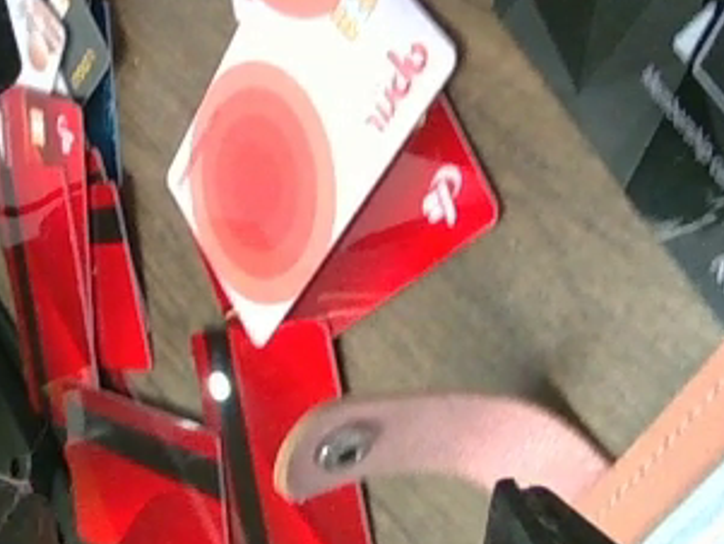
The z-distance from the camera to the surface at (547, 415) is 158 mm.
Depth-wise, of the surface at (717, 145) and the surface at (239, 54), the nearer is the surface at (717, 145).
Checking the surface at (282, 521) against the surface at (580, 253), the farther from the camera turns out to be the surface at (282, 521).
